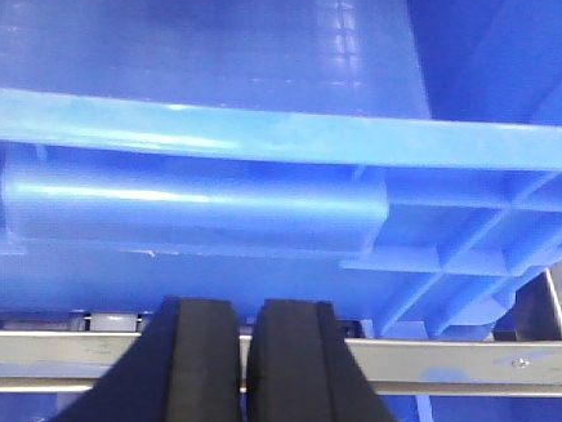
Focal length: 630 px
Prompt: What distance separates pixel (161, 260) from the camera?
Response: approximately 0.237 m

Prompt: Is pixel (295, 44) nearer to the point the photo was taken from than pixel (32, 155)? Reply YES or NO.
Response: NO

Prompt: Is pixel (404, 90) more in the foreground than pixel (297, 198)? Reply YES or NO.
Response: NO

Prompt: Not the pixel distance, the real one: how far is pixel (295, 44) from pixel (297, 198)?
Response: approximately 0.239 m

Prompt: Pixel (193, 119) — depth?
Response: approximately 0.161 m

